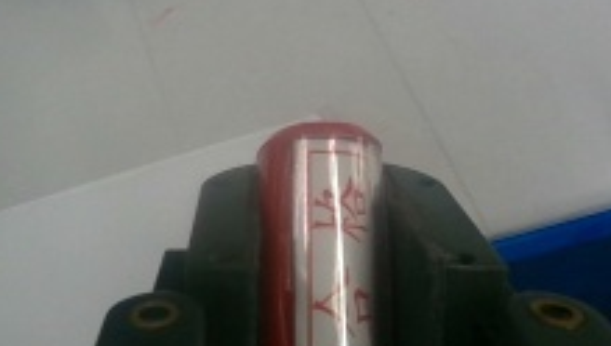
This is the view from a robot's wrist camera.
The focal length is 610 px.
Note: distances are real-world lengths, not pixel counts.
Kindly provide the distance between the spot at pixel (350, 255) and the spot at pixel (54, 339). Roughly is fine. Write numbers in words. five inches
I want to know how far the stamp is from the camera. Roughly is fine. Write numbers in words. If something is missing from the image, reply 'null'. three inches
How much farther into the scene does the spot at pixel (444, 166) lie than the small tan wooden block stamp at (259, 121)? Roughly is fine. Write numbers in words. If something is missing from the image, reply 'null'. null
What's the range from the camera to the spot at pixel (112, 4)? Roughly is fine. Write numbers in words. ten inches
